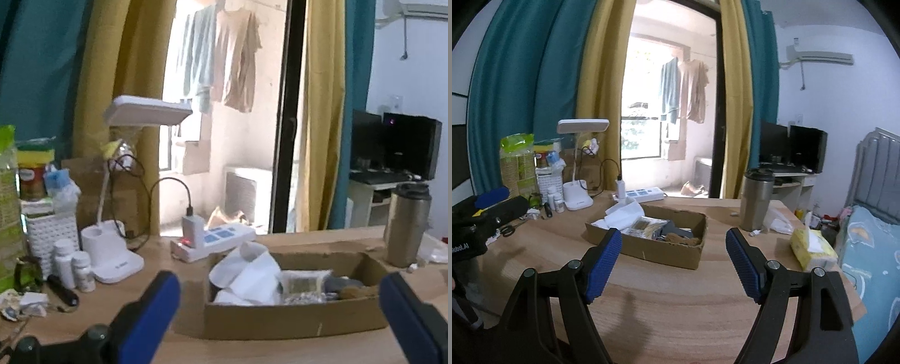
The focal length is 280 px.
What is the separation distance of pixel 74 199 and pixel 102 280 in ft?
0.472

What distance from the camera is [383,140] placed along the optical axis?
1761 millimetres

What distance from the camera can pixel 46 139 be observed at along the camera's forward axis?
56.3cm

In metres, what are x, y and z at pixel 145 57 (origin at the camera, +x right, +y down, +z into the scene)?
(-0.204, -0.303, 0.628)

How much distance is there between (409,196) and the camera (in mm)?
441

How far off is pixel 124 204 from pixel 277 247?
1.123 feet

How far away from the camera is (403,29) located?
5.790ft

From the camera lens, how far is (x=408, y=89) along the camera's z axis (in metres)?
1.822

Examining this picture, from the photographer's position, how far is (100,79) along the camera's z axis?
0.583 m

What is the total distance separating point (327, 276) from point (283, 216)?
1.176 metres

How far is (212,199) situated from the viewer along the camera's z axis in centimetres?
284.2

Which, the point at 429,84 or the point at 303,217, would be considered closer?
the point at 303,217

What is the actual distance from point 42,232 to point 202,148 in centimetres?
232.8

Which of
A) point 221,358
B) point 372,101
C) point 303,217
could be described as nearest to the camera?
point 221,358

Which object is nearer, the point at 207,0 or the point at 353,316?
the point at 353,316

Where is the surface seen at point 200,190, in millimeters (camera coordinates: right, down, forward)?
(-236, 86, 2794)

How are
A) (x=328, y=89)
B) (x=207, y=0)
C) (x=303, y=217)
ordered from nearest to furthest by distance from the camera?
(x=328, y=89)
(x=303, y=217)
(x=207, y=0)

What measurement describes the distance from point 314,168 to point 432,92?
1501mm

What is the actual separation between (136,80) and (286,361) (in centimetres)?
65.5

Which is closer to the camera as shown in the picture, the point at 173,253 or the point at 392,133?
the point at 173,253

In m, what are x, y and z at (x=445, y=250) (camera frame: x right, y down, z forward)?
(0.469, 0.145, 0.453)

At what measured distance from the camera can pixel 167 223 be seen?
9.158ft

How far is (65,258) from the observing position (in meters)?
0.392
